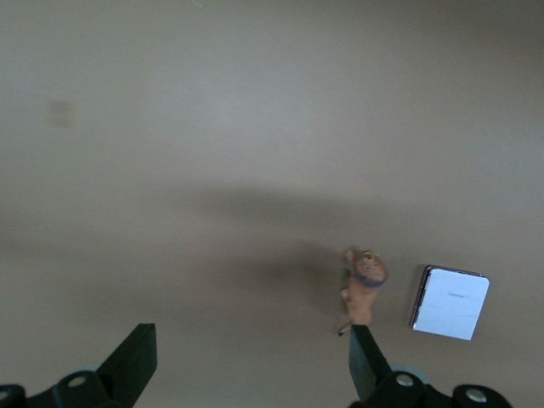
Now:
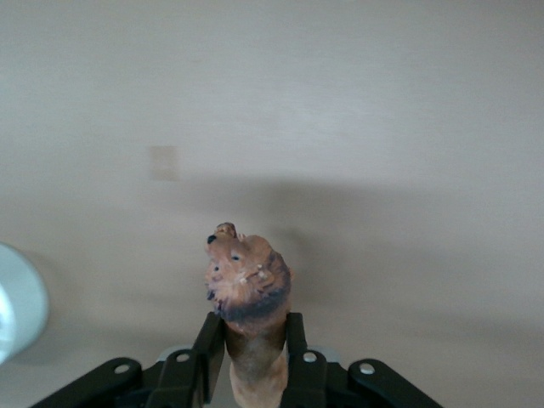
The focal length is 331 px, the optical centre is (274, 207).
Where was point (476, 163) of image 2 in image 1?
[288, 128]
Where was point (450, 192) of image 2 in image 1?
[271, 147]
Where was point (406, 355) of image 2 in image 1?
[245, 264]
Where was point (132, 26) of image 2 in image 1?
[44, 13]
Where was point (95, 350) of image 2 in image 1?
[13, 261]
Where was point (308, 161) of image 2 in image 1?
[174, 121]
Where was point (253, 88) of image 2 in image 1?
[135, 67]
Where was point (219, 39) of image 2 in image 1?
[111, 30]
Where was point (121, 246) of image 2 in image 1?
[36, 178]
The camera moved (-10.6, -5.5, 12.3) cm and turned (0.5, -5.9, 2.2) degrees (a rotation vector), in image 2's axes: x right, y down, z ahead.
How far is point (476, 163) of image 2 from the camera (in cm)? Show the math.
In image 1: (288, 128)
Lens distortion: small
Without the rotation = (288, 128) rotated by (-0.5, 5.9, -2.2) degrees = (319, 129)
Parallax in x = 319 - 476 = -157 px
Pixels from centre = 319 - 274 = 45 px
Depth = (focal length × move right - pixels from centre × move ahead) / parallax = (331 × (-10.6) - 45 × 12.3) / (-157) = (-3508.6 - 553.5) / (-157) = -4062.1 / (-157) = 25.9 cm
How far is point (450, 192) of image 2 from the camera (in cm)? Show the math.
In image 1: (271, 147)
Lens distortion: small
Without the rotation = (271, 147) rotated by (-0.5, 5.9, -2.2) degrees = (303, 149)
Parallax in x = 303 - 450 = -147 px
Pixels from centre = 303 - 274 = 29 px
Depth = (focal length × move right - pixels from centre × move ahead) / parallax = (331 × (-10.6) - 29 × 12.3) / (-147) = (-3508.6 - 356.7) / (-147) = -3865.3 / (-147) = 26.3 cm
